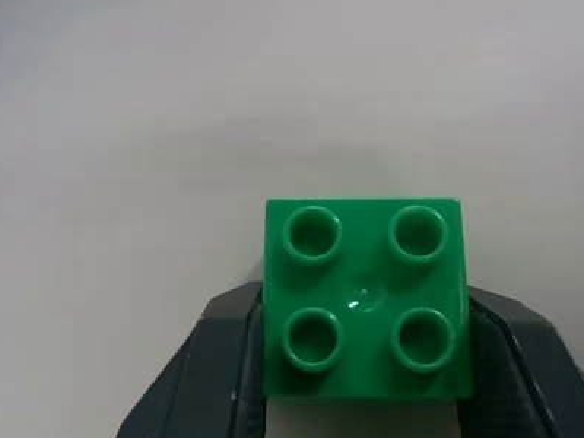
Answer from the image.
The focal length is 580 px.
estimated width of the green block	3.1 centimeters
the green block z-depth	8.8 centimeters
